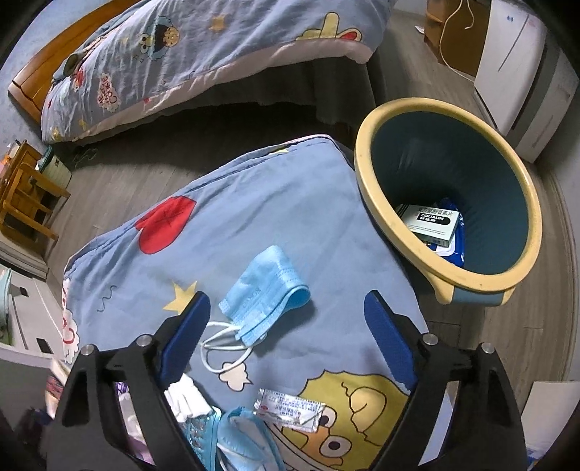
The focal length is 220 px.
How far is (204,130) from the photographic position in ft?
2.175

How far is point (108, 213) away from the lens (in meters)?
0.629

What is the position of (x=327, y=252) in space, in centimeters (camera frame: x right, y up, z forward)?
(3.6, -1.3, 19.8)

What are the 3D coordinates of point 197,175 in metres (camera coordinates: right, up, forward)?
(-0.260, 0.179, 0.591)

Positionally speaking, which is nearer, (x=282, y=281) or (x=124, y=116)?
(x=282, y=281)

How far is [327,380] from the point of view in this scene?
158mm

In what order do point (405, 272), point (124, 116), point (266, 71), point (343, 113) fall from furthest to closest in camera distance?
point (124, 116), point (343, 113), point (266, 71), point (405, 272)

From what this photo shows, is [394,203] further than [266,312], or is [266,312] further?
[394,203]

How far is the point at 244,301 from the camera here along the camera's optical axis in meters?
0.178

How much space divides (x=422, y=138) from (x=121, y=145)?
1166 mm

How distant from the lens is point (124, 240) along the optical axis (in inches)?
9.35

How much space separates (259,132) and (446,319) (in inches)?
26.85

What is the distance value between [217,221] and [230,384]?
167 mm

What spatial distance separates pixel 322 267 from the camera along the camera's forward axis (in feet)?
0.638

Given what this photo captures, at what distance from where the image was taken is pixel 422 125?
0.244 meters

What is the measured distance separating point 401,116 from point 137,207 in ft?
2.406

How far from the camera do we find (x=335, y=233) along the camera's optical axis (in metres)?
0.201

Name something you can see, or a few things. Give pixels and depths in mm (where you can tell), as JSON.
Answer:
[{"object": "medicine box", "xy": [429, 223], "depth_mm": 328}, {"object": "white tissue", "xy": [186, 399], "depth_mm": 146}, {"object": "small foil sachet", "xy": [290, 408], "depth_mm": 147}, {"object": "wooden chair", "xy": [25, 196]}, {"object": "white appliance", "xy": [522, 73]}, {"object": "folded blue face mask", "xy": [262, 301], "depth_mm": 170}]
